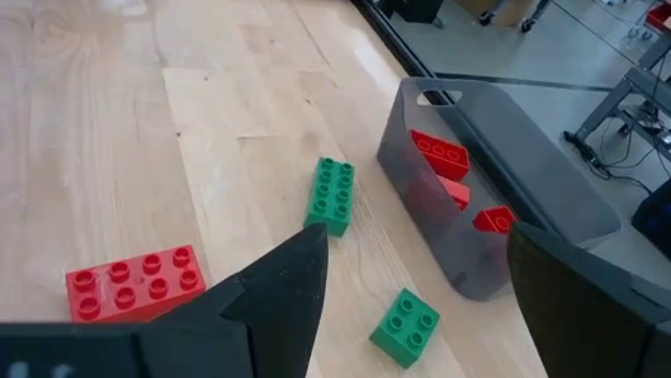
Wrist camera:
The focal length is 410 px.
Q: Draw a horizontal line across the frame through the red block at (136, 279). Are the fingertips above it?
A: yes
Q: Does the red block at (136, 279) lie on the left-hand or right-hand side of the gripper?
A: left
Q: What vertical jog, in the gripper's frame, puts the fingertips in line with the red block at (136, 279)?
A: 0.081 m down
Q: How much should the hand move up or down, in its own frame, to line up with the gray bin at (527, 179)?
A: 0.097 m down
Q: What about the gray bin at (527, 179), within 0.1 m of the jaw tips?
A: no
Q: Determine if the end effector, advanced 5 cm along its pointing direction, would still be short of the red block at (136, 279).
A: yes
